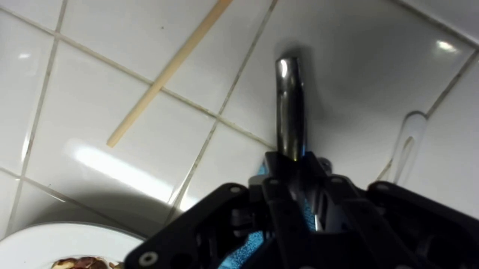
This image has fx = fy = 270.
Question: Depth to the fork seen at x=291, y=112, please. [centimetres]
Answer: The camera is 15.8 cm from the fork seen at x=291, y=112.

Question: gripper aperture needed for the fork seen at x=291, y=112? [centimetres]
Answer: I'd put it at 1.6 cm.

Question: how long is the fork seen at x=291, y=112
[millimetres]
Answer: About 60 mm.

